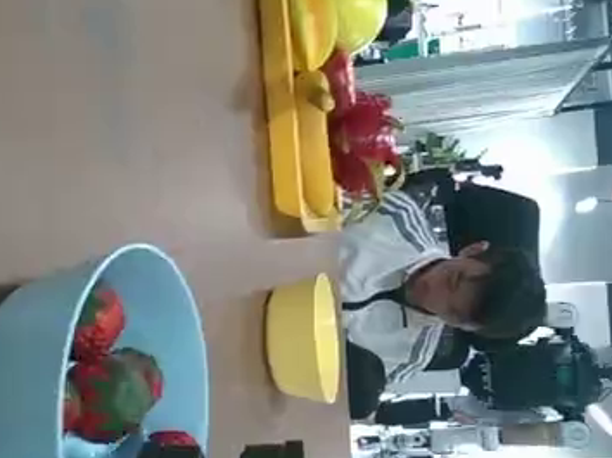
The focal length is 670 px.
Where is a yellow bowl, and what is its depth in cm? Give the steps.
Location: (301, 318)
Edges: (299, 281), (305, 397)
Apparent span = √((305 − 299)² + (397 − 281)²) = 116 px
Physical span ≈ 10.1 cm
Depth = focal length × physical span ÷ apparent span = 670 × 10.1 ÷ 116 = 58.3 cm
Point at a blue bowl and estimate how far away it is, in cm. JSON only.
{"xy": [16, 451], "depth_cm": 19.8}
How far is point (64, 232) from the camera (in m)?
0.288
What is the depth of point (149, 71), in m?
0.387
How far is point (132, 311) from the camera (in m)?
0.289
